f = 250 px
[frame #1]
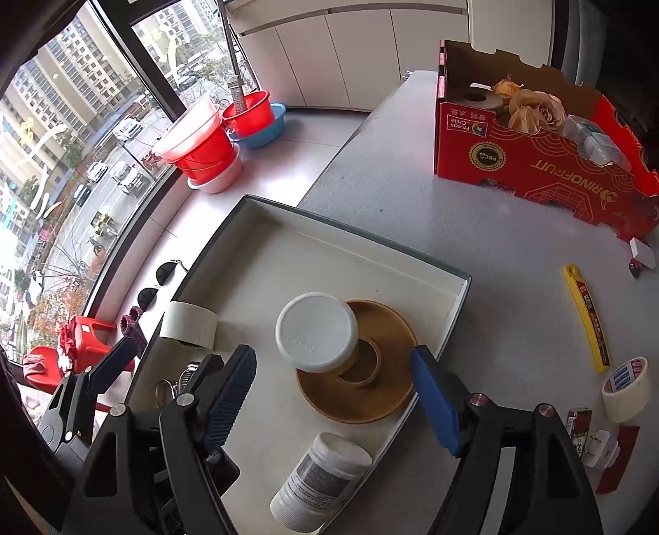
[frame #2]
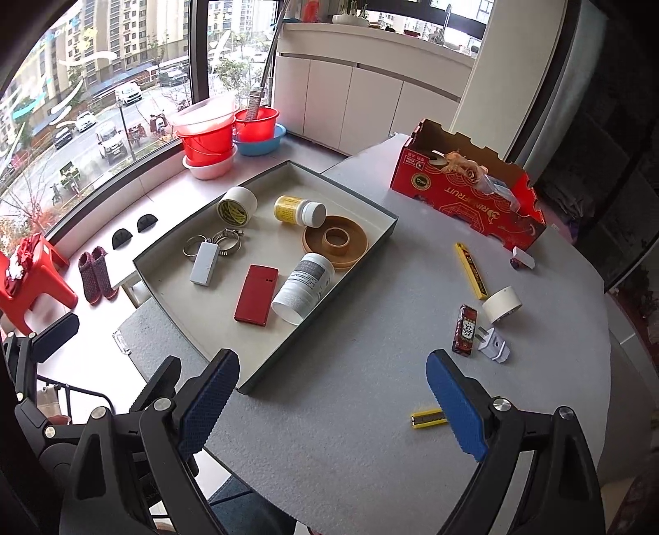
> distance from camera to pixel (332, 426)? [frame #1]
15.6 centimetres
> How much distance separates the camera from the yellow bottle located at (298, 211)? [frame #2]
29.6 centimetres
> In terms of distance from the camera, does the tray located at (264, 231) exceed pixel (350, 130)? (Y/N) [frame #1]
N
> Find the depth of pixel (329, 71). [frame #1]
89.4 centimetres
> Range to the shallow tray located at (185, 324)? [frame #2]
23.9 centimetres
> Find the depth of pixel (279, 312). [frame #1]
19.8 centimetres
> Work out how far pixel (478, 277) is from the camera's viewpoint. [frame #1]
17.5 centimetres
